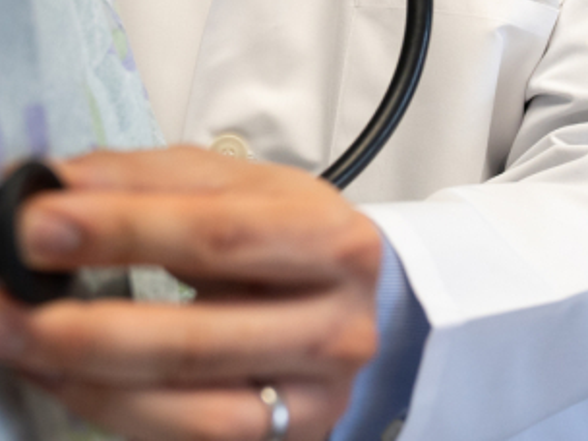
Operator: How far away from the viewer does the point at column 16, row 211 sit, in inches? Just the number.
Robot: 12.5
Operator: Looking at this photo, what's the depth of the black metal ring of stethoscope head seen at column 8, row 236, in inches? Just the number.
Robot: 12.5
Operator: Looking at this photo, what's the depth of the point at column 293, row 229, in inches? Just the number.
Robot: 13.6
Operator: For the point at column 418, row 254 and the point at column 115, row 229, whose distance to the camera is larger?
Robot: point at column 418, row 254
